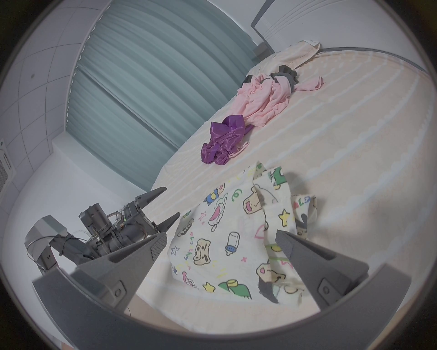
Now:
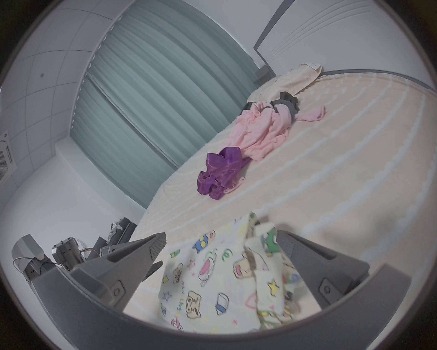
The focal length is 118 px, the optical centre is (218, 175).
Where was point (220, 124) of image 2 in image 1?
[219, 103]
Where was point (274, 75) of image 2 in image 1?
[273, 52]
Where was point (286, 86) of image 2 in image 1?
[285, 60]
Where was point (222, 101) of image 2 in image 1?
[220, 79]
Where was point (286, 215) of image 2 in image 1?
[291, 165]
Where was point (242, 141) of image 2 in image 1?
[244, 110]
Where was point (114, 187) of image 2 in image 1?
[115, 175]
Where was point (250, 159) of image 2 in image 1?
[253, 126]
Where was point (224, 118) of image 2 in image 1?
[223, 96]
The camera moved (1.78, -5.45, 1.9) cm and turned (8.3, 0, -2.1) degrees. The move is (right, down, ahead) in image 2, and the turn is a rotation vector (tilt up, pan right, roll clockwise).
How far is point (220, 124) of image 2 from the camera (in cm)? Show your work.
Same point in image 1: (219, 103)
Lens distortion: too large to triangulate
Depth ≈ 143.3 cm
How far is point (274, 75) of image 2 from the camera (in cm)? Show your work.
Same point in image 1: (273, 52)
Lens distortion: too large to triangulate
Depth ≈ 85.2 cm
